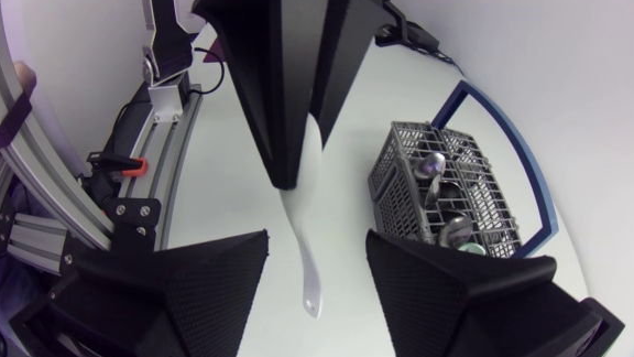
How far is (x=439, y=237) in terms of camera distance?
20.5 centimetres

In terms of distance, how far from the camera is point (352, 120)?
0.49m

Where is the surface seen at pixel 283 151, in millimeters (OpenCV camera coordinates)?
(-11, -8, 78)

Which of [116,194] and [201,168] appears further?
[201,168]

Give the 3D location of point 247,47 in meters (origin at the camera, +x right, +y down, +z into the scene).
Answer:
(-0.023, -0.043, 0.072)

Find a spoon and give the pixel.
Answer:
[298,224]

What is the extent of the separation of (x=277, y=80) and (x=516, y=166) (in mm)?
706

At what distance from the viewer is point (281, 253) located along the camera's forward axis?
306 millimetres

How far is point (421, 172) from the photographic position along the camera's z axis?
250 millimetres

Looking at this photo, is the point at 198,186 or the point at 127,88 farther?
the point at 127,88

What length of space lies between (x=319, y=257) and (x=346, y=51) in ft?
0.90

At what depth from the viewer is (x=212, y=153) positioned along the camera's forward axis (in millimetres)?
387

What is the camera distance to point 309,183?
0.285 ft

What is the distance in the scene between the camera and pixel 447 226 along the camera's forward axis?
0.20m

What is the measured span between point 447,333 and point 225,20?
0.372 feet

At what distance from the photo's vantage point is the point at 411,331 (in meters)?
0.06

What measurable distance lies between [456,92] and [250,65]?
0.28m

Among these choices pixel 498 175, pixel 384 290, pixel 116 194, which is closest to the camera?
pixel 384 290
